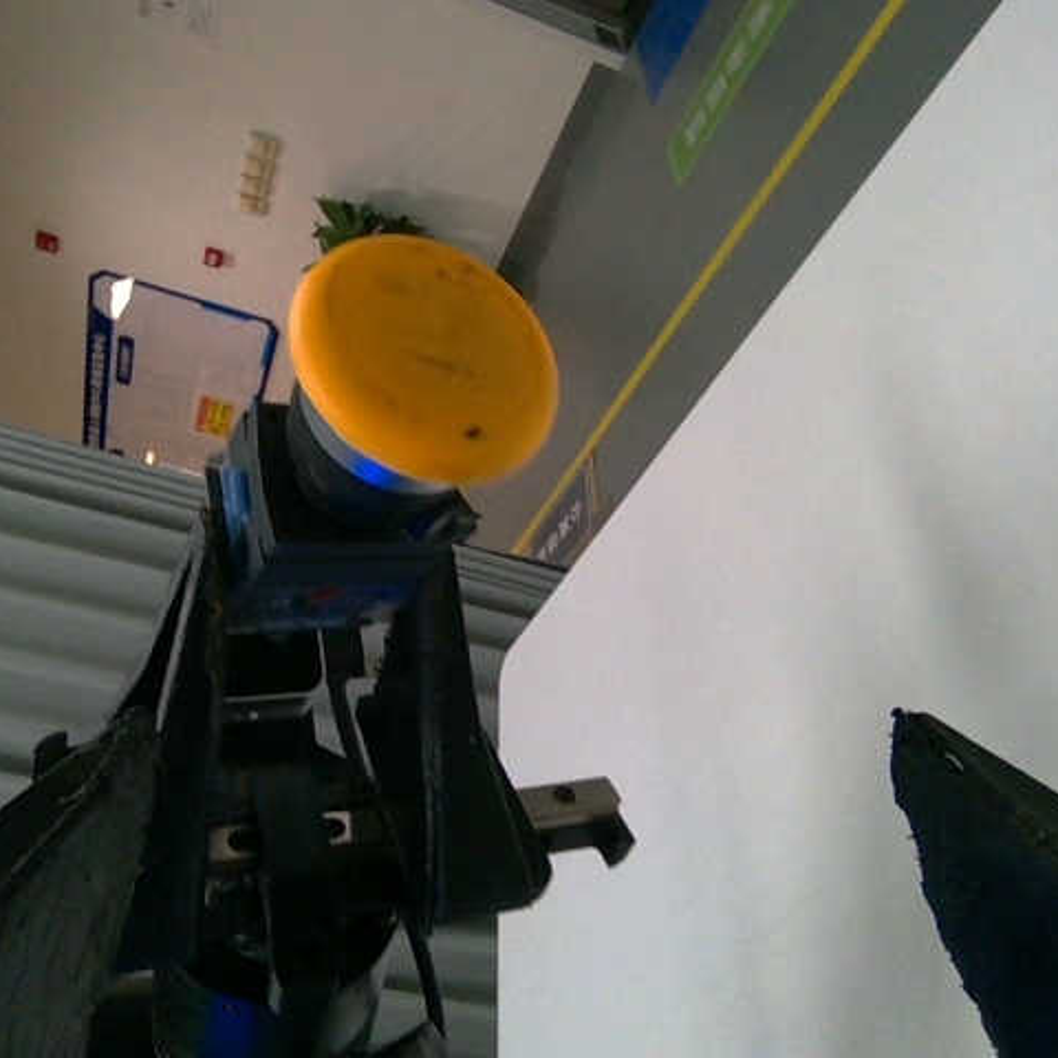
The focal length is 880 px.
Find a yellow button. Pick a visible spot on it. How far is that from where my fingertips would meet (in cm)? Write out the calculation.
Where the fingertips would meet: at (505, 736), depth ≈ 10.0 cm
Yellow button: at (422, 353), depth ≈ 11.0 cm
Forward = object depth - fingertip depth = 11.0 - 10.0 = 1.0 cm
Right of the fingertips ≈ -1.0 cm
Down from the fingertips ≈ -4.6 cm
Distance = √(forward² + right² + down²) = √(1.0² + (-1.0)² + (-4.6)²) = 4.8 cm
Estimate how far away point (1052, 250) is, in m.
0.345
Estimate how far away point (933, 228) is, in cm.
41.3
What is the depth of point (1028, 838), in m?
0.076
